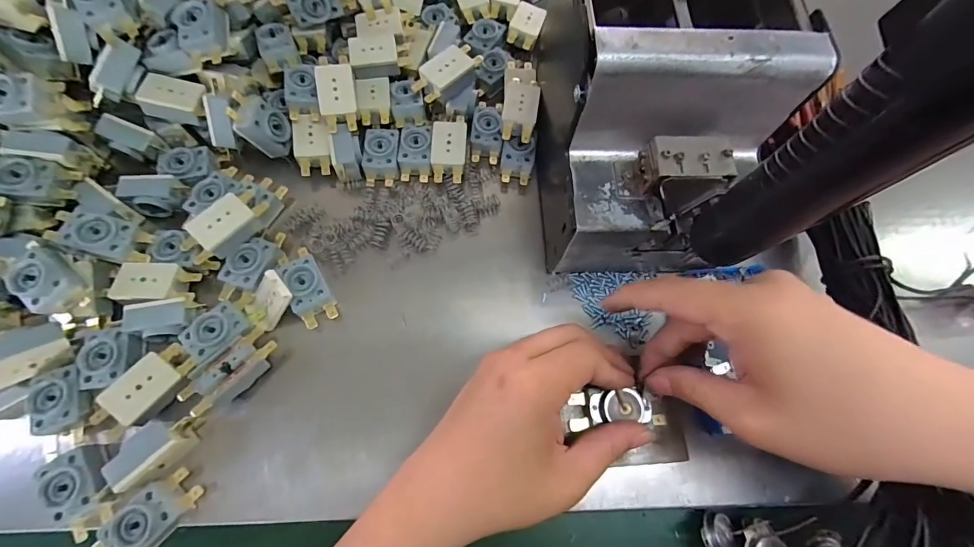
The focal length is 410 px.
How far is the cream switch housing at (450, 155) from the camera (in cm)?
32.8
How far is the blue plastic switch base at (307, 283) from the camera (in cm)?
28.5
